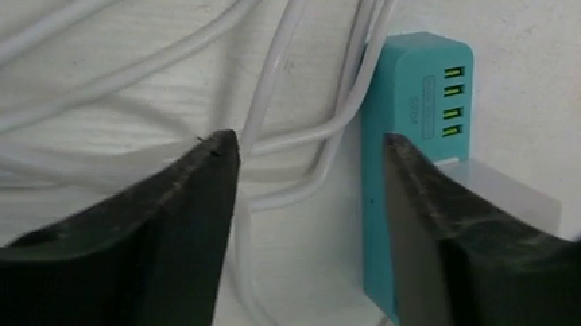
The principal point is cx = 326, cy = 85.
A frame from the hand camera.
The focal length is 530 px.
What is the position of the teal power strip relative to the gripper's fingertip point, as x, y, z in meters with camera axes x right, y down, z forward?
(0.048, -0.014, 0.107)
